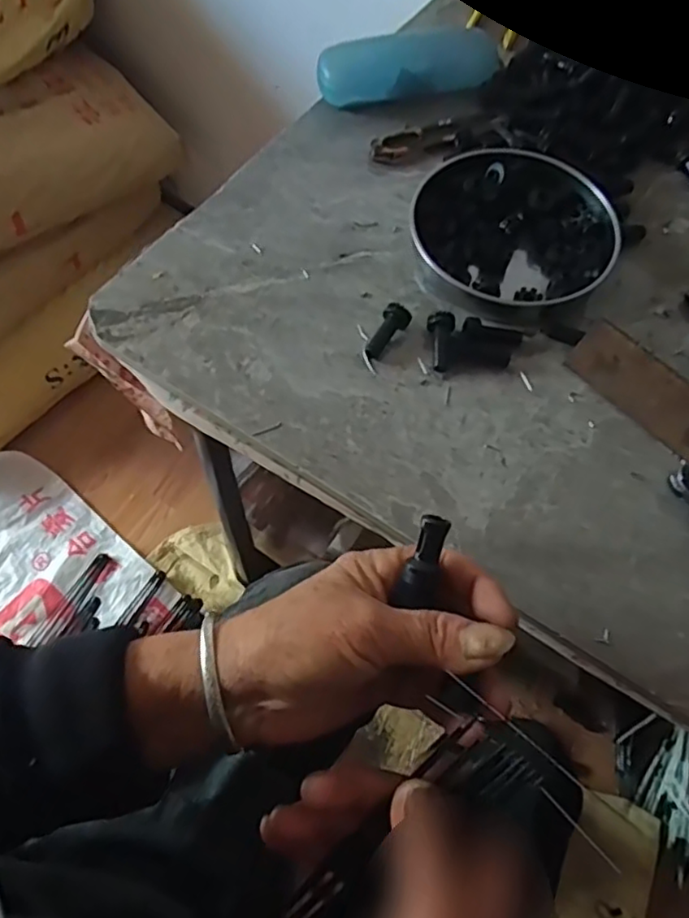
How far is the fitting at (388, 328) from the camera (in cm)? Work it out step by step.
Edge pixels: (404, 307), (368, 361)
Real span ≈ 4.1 cm
Apparent span = √((404 − 368)² + (361 − 307)²) = 65 px
Focal length ≈ 630 px
Depth = focal length × real span ÷ apparent span = 630 × 4.1 ÷ 65 = 39.7 cm
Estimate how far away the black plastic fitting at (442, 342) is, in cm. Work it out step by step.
Edge pixels: (441, 311), (441, 373)
Real span ≈ 4.0 cm
Apparent span = 373 − 311 = 62 px
Depth = focal length × real span ÷ apparent span = 630 × 4.0 ÷ 62 = 40.6 cm
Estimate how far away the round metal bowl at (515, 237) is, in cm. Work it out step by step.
Edge pixels: (411, 237), (622, 237)
Real span ≈ 14.7 cm
Apparent span = 622 − 411 = 211 px
Depth = focal length × real span ÷ apparent span = 630 × 14.7 ÷ 211 = 43.9 cm
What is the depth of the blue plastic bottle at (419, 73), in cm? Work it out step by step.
Edge pixels: (317, 80), (498, 50)
Real span ≈ 14.7 cm
Apparent span = √((498 − 317)² + (80 − 50)²) = 183 px
Depth = focal length × real span ÷ apparent span = 630 × 14.7 ÷ 183 = 50.6 cm
